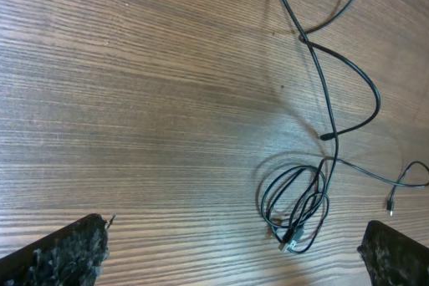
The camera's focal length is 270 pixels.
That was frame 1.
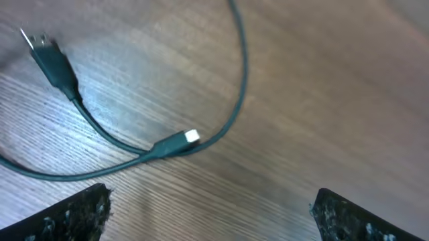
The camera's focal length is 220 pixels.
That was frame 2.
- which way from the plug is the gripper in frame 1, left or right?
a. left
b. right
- a. left
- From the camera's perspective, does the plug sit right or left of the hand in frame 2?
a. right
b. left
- b. left
